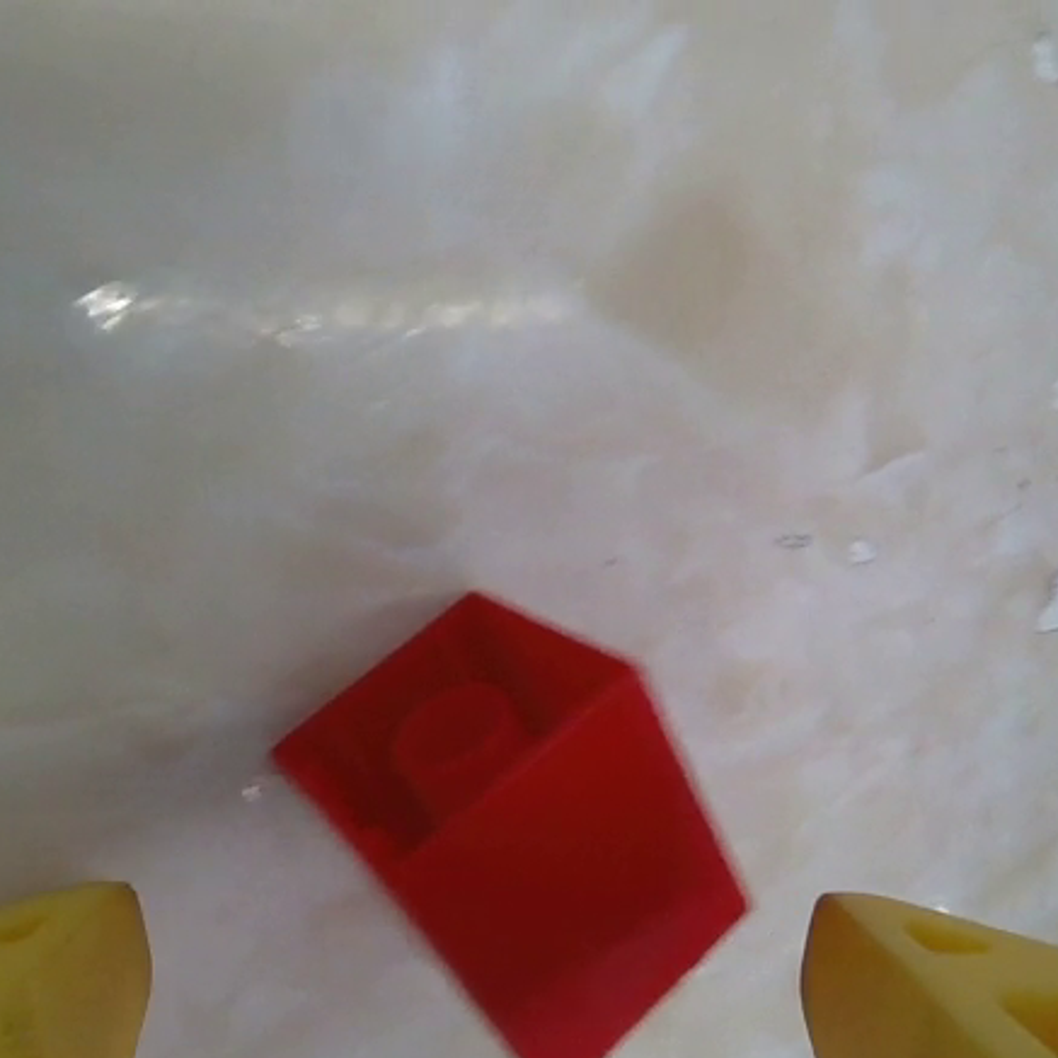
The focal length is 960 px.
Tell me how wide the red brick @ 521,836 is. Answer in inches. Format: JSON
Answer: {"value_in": 1.2}
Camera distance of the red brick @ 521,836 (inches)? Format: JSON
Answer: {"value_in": 3.5}
